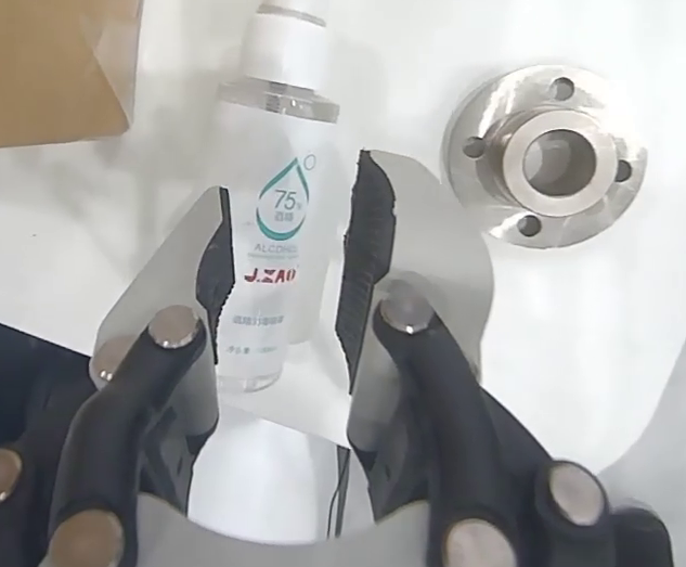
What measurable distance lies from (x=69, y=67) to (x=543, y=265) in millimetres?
164

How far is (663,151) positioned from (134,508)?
0.173 metres

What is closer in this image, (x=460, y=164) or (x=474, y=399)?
(x=474, y=399)

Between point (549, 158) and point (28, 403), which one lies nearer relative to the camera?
point (549, 158)

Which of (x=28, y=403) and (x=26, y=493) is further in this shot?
(x=28, y=403)

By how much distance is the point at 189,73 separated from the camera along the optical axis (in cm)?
17.5

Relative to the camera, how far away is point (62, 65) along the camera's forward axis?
0.448 feet

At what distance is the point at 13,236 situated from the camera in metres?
0.206

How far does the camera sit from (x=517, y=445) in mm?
80

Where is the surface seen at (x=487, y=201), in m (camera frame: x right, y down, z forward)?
(0.045, -0.026, 0.170)

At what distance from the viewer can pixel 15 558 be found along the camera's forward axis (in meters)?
0.064

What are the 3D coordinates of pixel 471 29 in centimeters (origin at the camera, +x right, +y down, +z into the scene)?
(4.0, -8.0, 15.9)

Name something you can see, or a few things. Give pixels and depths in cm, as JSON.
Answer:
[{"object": "metal flange", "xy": [547, 156], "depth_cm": 15.7}, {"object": "spray bottle", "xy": [281, 81], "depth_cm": 14.2}]

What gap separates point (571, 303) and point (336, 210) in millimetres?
85

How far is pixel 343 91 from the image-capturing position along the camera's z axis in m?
0.170

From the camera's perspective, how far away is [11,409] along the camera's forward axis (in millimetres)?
651

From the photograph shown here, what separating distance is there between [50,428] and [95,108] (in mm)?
120

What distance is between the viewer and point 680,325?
0.180 meters
